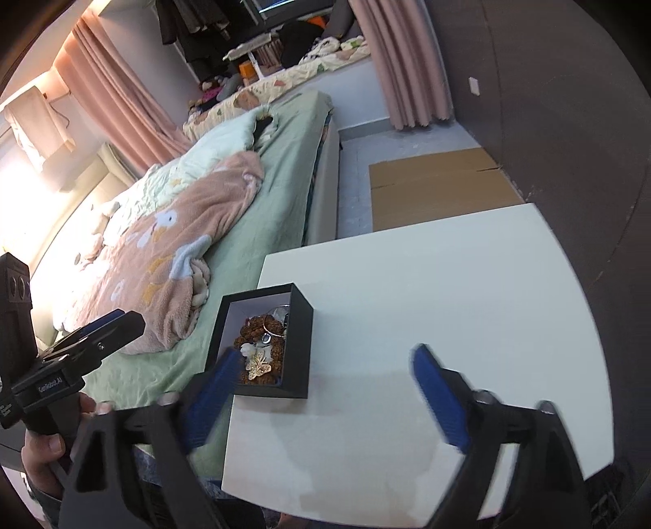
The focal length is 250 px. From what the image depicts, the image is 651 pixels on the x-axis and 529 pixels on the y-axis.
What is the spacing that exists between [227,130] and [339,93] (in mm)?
957

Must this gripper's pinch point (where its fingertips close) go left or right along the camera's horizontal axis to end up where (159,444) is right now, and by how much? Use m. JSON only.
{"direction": "left", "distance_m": 0.049}

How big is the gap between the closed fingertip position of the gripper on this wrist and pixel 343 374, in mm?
143

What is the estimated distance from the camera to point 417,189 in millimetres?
1050

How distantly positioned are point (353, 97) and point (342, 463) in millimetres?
1813

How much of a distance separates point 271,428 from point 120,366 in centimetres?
46.4

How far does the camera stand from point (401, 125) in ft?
4.387

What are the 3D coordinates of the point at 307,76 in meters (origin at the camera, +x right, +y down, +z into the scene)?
(-0.117, -1.313, 1.228)

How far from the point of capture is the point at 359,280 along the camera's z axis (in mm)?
318

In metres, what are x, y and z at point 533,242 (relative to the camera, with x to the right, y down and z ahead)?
(0.270, -0.047, 0.239)

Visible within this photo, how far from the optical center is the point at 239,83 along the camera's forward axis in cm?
166.7

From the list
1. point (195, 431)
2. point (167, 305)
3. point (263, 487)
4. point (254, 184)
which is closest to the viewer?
point (195, 431)

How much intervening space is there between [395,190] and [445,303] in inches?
38.32

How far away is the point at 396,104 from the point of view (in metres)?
1.213

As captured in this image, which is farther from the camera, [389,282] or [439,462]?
[389,282]

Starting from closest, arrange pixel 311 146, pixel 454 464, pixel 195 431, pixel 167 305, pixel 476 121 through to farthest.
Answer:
pixel 195 431, pixel 454 464, pixel 167 305, pixel 311 146, pixel 476 121

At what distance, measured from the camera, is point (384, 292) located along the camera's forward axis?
0.966ft

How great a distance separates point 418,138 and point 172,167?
142.8cm

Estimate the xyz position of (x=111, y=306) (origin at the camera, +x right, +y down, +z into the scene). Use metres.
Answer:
(-0.520, 0.068, 0.438)

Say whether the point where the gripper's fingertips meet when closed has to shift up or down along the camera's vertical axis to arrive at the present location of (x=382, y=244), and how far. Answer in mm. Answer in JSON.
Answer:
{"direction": "up", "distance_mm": 84}

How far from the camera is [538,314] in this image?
0.641 feet

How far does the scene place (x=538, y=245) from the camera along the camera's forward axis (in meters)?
0.233

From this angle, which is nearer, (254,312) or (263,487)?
(263,487)

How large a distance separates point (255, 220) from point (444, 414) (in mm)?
513

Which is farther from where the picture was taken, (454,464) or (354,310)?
(354,310)

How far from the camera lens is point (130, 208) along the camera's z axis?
3.337 ft

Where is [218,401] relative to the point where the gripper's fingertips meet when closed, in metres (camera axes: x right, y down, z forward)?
(-0.044, 0.013, -0.045)
